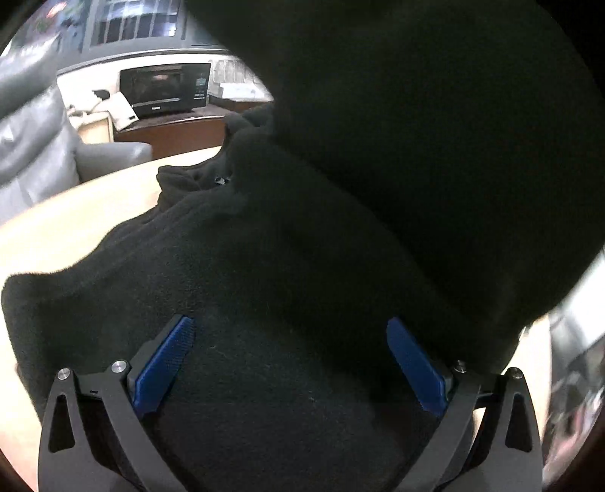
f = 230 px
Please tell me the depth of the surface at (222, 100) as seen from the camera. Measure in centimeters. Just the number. 119.7
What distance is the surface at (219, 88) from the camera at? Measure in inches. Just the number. 44.9
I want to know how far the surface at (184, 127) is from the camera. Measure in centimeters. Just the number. 95.6
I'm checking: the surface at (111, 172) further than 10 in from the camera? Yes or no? Yes.
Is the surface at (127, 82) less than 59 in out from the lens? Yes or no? Yes.
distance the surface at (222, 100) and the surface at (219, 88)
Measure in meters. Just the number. 0.086
